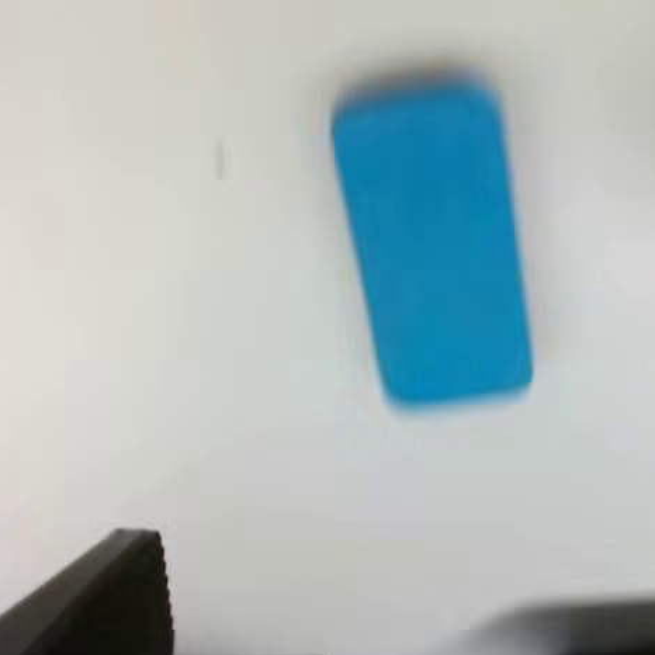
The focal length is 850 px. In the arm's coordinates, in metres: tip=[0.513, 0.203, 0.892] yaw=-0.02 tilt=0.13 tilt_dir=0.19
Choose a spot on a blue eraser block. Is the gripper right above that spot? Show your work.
Blue eraser block: at (419, 151)
Spot straight below the gripper: (374, 257)
Offset right in the image ~ 0.014 m
Offset up in the image ~ 0.033 m
Image right, in the arm's axes = (cos(yaw), sin(yaw)) = (cos(-0.02), sin(-0.02)) = (1.000, -0.020)
Image up, in the arm's axes = (-sin(yaw), cos(yaw)) = (0.020, 1.000)
Move = offset right * image right + offset up * image up = 0.014 * (1.000, -0.020) + 0.033 * (0.020, 1.000) = (0.015, 0.033) m
New position = tip + move = (0.513, 0.203) + (0.015, 0.033) = (0.528, 0.236) m
Length of the move = sqrt(0.015**2 + 0.033**2) = 0.036 m
Lined up (within 0.02 m)? 0.036 >= 0.02, so no
